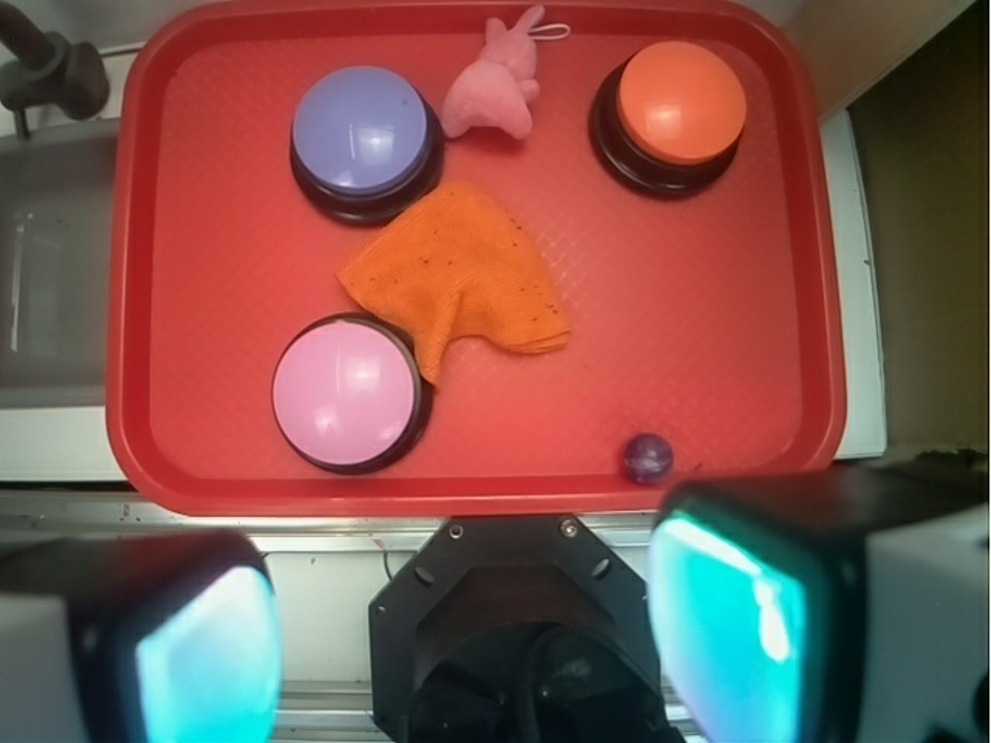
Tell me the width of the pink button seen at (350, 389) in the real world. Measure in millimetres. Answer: 73 millimetres
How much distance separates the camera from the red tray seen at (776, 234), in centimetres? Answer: 29.2 centimetres
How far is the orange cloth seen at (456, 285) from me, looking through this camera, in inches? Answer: 9.7 inches
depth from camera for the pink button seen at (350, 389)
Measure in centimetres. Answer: 24.7 centimetres
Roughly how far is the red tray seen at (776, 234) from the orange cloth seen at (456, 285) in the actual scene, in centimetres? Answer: 19.7 centimetres
